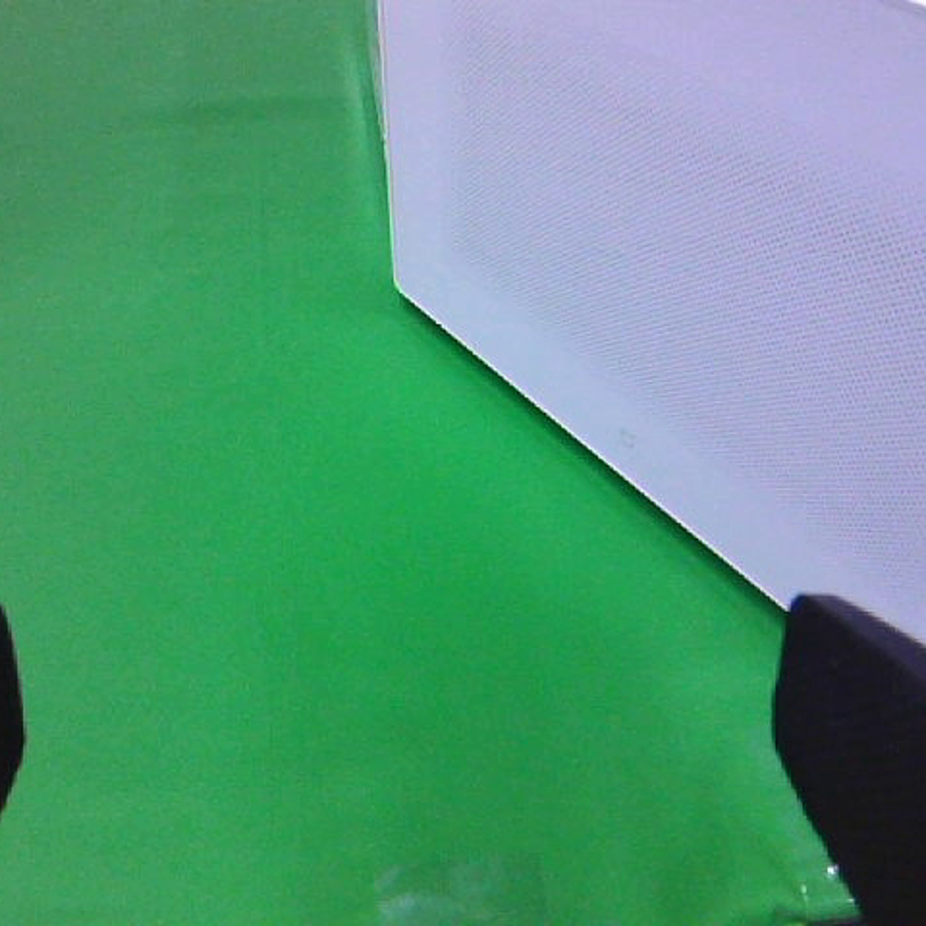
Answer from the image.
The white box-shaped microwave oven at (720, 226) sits 252 mm from the gripper's fingertips.
